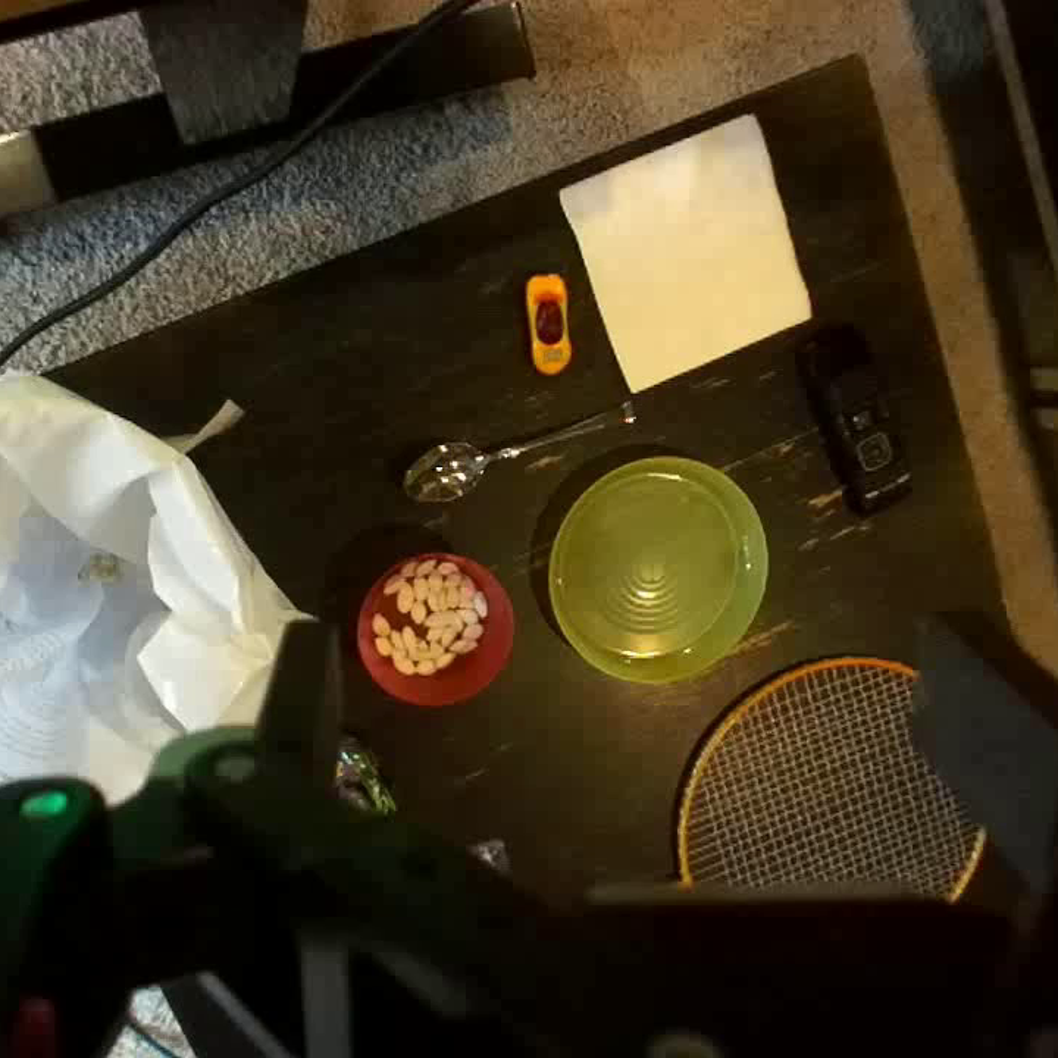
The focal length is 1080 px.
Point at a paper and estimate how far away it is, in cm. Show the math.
Pixel: (676, 218)
Edges: (652, 152), (731, 351)
Apparent size = √((731 − 652)² + (351 − 152)²) = 214 px
Actual size ≈ 16.6 cm
Distance = focal length × actual size ÷ apparent size = 1080 × 16.6 ÷ 214 = 83.8 cm
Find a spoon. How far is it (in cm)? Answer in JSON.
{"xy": [448, 472], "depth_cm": 83.5}
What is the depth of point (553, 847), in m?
0.909
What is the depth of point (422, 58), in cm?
104.3
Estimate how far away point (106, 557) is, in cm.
68.7
